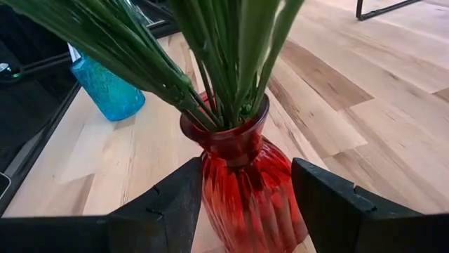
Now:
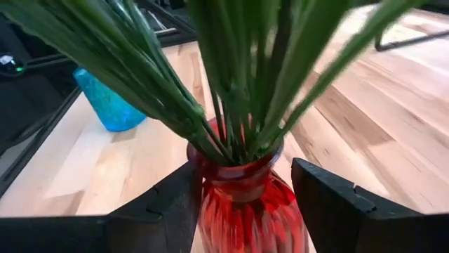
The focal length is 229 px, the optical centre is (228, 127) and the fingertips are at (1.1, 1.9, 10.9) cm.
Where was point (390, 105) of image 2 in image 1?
[370, 68]
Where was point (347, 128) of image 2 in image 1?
[330, 93]
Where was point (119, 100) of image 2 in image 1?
[116, 89]
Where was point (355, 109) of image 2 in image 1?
[337, 75]
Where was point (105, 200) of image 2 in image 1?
[114, 179]
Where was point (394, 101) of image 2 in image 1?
[374, 64]
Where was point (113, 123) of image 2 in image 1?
[113, 113]
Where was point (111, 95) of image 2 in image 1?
[108, 85]
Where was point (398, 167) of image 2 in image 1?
[376, 121]
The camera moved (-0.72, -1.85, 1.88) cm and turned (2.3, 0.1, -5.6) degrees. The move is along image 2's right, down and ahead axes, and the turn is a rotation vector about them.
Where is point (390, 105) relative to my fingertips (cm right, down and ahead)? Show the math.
Match in image 1: (370, 68)
Lens distortion: small
With the camera's turn undone = (370, 68) rotated by (-2.3, -0.1, 5.6) degrees = (373, 92)
Parallax in x = 373 - 390 = -17 px
Pixels from centre = 373 - 228 = 145 px
Depth = (focal length · move right - pixels from centre · move ahead) / parallax = (229 · (-0.72) - 145 · 1.88) / (-17) = (-164.88 - 272.6) / (-17) = -437.48 / (-17) = 25.7 cm
Right of the camera = (x - centre x) · depth / focal length = (390 - 228) · 25.7 / 229 = 18.2 cm
Down from the camera = (y - centre y) · depth / focal length = (105 - 127) · 25.7 / 229 = -2.5 cm
From the fingertips = (right, down, depth) - fingertips = (18.2, -2.5, 25.7) - (1.1, 1.9, 10.9) = (17.1, -4.4, 14.8) cm
Would the fingertips close on that exact spot? no
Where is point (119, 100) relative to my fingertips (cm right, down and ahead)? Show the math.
Match in image 1: (116, 89)
Lens distortion: small, but the point shifts too little to triangulate reliably
Estimated depth ≈ 28.4 cm
Right of the camera ≈ -13.7 cm
Down from the camera ≈ -3.3 cm
From the fingertips = (right, down, depth) - fingertips = (-13.7, -3.3, 28.4) - (1.1, 1.9, 10.9) = (-14.8, -5.2, 17.5) cm
Would the fingertips close on that exact spot? no
